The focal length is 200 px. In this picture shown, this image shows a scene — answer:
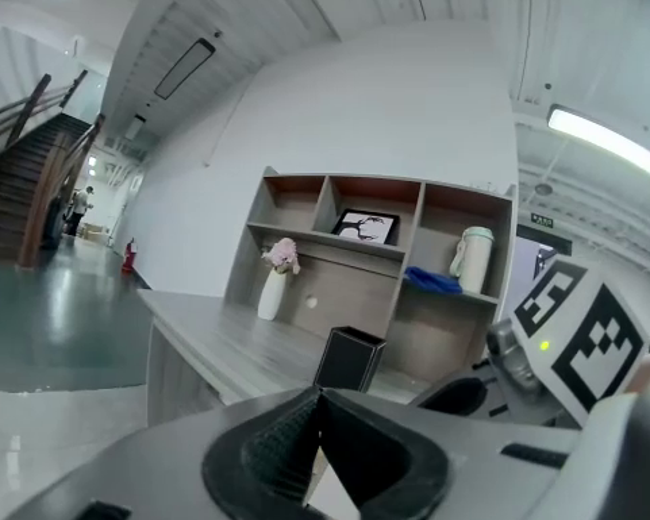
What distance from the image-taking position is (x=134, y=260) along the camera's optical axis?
206.8 cm

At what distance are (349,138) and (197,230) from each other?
116.6cm

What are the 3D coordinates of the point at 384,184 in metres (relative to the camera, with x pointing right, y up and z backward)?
(0.185, 0.239, -0.621)

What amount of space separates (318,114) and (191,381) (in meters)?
1.434

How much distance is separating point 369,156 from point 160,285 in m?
1.904

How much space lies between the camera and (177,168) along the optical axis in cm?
187.6

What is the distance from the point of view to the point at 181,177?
174.2 centimetres

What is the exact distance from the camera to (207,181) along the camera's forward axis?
4.720 feet

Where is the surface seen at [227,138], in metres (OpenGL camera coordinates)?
(-0.767, 1.009, -1.466)

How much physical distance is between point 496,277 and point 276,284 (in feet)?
2.215

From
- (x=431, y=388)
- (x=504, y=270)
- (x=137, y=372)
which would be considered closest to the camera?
(x=431, y=388)

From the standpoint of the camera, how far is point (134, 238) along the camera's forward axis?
7.300ft

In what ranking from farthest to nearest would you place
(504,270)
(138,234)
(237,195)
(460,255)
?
(138,234) → (237,195) → (460,255) → (504,270)

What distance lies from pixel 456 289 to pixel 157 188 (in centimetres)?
308.2

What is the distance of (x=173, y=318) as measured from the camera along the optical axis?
1.333ft

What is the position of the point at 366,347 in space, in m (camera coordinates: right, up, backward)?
(0.069, -0.140, -0.304)

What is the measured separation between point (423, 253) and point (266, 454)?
664 millimetres

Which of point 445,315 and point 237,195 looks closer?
point 445,315

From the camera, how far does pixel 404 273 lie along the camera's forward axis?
50.1 centimetres

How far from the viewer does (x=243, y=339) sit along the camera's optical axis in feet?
1.453

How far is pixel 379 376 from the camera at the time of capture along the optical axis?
1.555ft

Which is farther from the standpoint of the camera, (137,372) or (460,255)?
(137,372)

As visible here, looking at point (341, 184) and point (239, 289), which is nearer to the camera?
point (341, 184)
